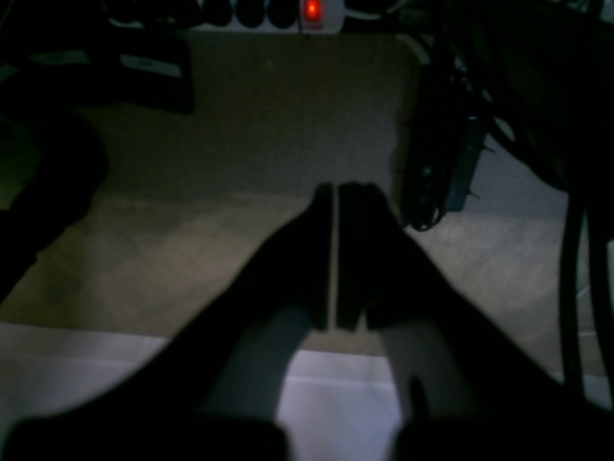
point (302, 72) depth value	31.8 cm
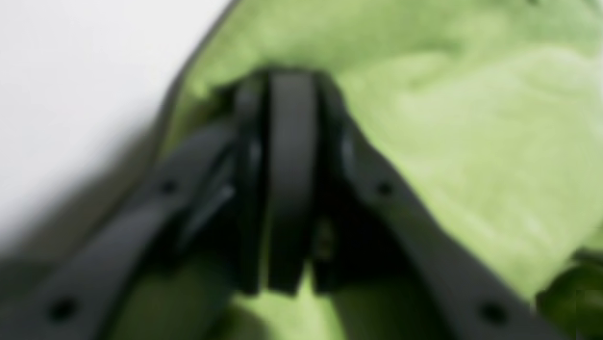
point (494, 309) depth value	6.8 cm
